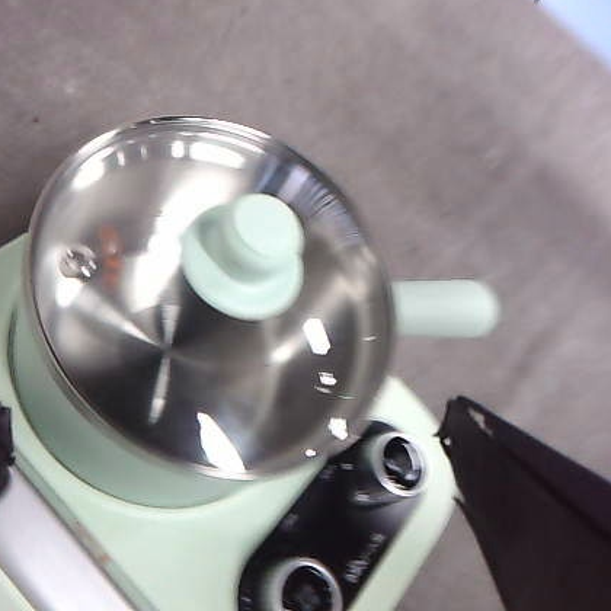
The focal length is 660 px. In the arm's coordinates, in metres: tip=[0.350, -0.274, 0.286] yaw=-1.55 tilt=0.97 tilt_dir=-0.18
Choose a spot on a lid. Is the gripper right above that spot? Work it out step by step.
Lid: pixel (213, 320)
Where the gripper would land: (86, 595)
Offset right in the image ≈ 0.022 m
Offset up in the image ≈ 0.078 m
Image right, in the arm's axes = (cos(yaw), sin(yaw)) = (cos(-1.55), sin(-1.55)) = (0.021, -1.000)
Image up, in the arm's axes = (-sin(yaw), cos(yaw)) = (1.000, 0.021)
Move = offset right · image right + offset up · image up = 0.022 · (0.021, -1.000) + 0.078 · (1.000, 0.021) = (0.078, -0.020) m
New position = tip + move = (0.350, -0.274) + (0.078, -0.020) = (0.428, -0.294) m
Distance to move = √(0.078² + (-0.020)²) = 0.081 m
Lined up (within 0.02 m)? 0.081 ≥ 0.02, so no
